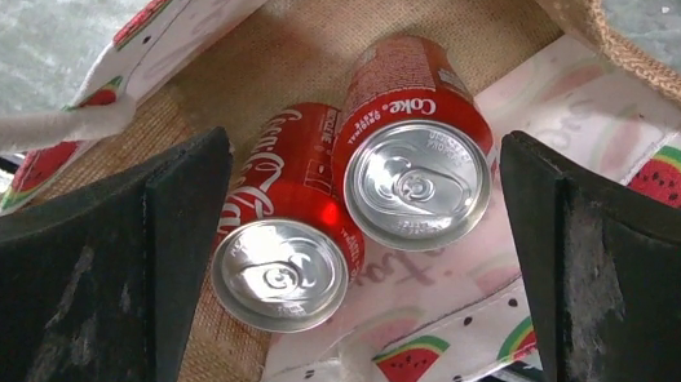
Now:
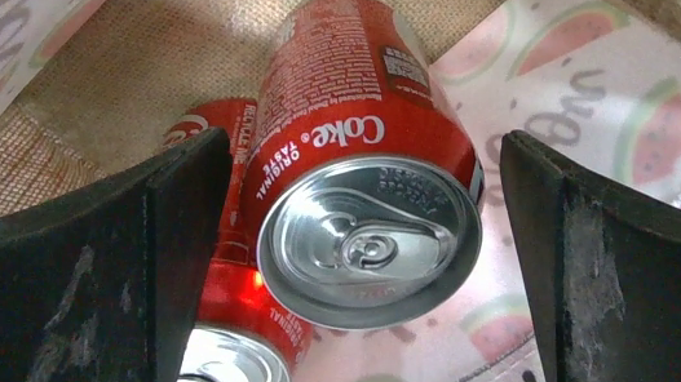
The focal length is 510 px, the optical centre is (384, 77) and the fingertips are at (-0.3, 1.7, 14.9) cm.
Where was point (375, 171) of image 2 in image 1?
[427, 132]
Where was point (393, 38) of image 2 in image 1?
[446, 64]
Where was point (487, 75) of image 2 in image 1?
[513, 105]
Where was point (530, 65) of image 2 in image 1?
[544, 98]
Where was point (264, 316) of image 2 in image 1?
[337, 232]
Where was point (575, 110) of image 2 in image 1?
[569, 126]
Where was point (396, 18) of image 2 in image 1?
[448, 56]
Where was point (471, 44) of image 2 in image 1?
[503, 85]
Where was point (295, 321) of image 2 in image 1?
[355, 243]
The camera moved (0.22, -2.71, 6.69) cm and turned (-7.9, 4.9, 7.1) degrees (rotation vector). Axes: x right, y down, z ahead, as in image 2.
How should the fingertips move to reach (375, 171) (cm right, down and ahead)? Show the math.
Same point in image 1: (427, 132)
Lens distortion: small
With the camera's turn undone = (427, 132) rotated by (7.9, -4.9, -7.1) degrees = (385, 59)
Shift in y = 59 - 171 = -112 px
Pixels from centre = 59 - 77 = -18 px
Depth = (focal length × move down - pixels from centre × move ahead) / shift = (510 × (-2.71) - (-18) × 6.69) / (-112) = (-1382.1 - (-120.42)) / (-112) = -1261.68 / (-112) = 11.3 cm
Right of the camera = (x - centre x) × depth / focal length = (375 - 384) × 11.3 / 510 = -0.2 cm
Down from the camera = (y - centre y) × depth / focal length = (171 - 77) × 11.3 / 510 = 2.1 cm
Offset = (right, down, depth) - fingertips = (-0.2, 2.1, 11.3) - (-0.3, 1.7, 14.9) = (0.1, 0.4, -3.6) cm
Would the fingertips close on that exact spot? no
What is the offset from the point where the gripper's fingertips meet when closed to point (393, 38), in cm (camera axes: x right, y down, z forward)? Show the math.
Same point in image 1: (446, 64)
Lens distortion: small
With the camera's turn undone = (446, 64) rotated by (7.9, -4.9, -7.1) degrees = (396, -12)
Shift in y = -12 - 38 = -50 px
Pixels from centre = -12 - 77 = -89 px
Depth = (focal length × move down - pixels from centre × move ahead) / shift = (510 × (-2.71) - (-89) × 6.69) / (-50) = (-1382.1 - (-595.41)) / (-50) = -786.69 / (-50) = 15.7 cm
Right of the camera = (x - centre x) × depth / focal length = (393 - 384) × 15.7 / 510 = 0.3 cm
Down from the camera = (y - centre y) × depth / focal length = (38 - 77) × 15.7 / 510 = -1.2 cm
Offset = (right, down, depth) - fingertips = (0.3, -1.2, 15.7) - (-0.3, 1.7, 14.9) = (0.6, -2.9, 0.8) cm
Would the fingertips close on that exact spot? no
